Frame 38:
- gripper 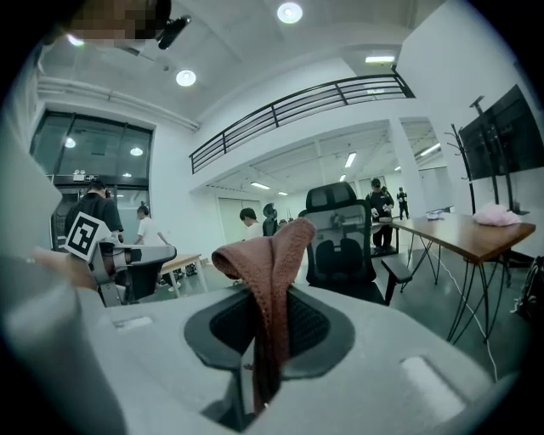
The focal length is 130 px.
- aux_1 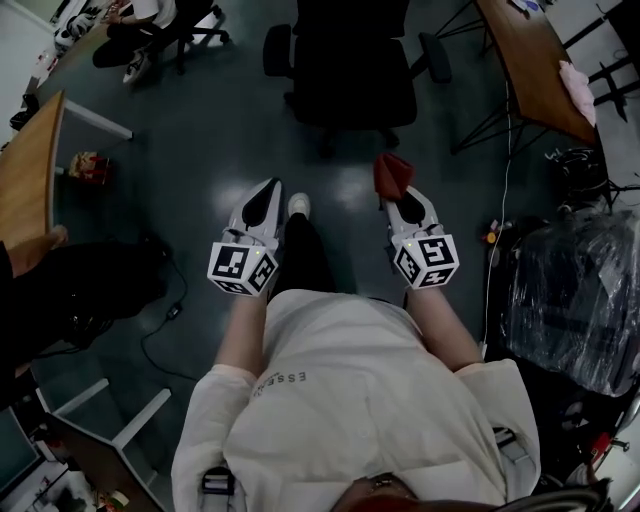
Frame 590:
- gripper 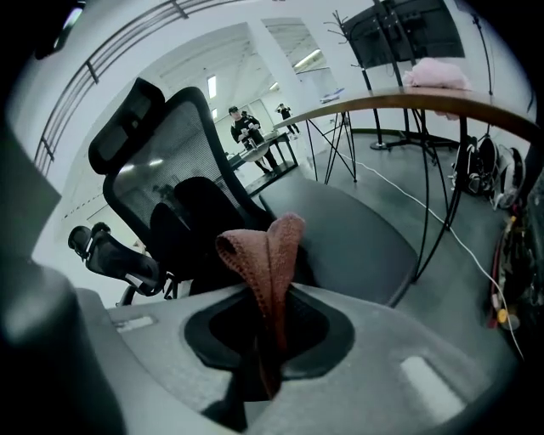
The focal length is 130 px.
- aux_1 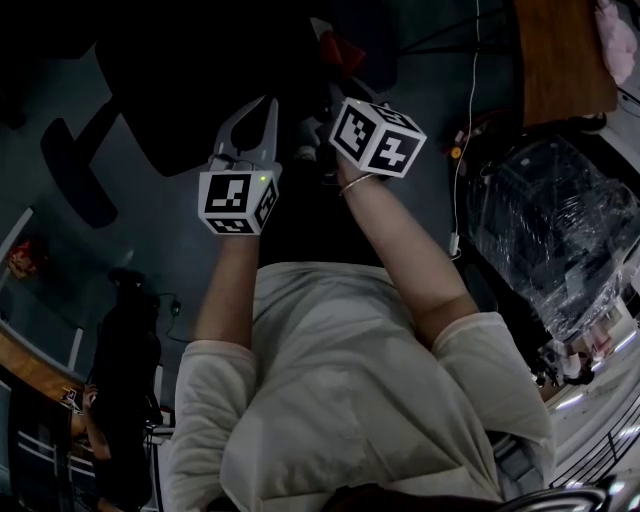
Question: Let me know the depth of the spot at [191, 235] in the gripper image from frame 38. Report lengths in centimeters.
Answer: The camera is 340 centimeters from the spot at [191, 235] in the gripper image from frame 38.

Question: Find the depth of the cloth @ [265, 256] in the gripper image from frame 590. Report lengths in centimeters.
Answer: About 9 centimeters from the camera.

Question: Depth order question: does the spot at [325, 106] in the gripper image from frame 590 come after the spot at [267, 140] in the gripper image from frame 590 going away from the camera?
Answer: Nope.

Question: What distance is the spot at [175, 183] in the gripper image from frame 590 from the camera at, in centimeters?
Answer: Depth: 33 centimeters.

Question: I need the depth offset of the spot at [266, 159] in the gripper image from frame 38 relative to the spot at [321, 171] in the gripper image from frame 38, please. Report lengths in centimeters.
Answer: Depth difference is -118 centimeters.

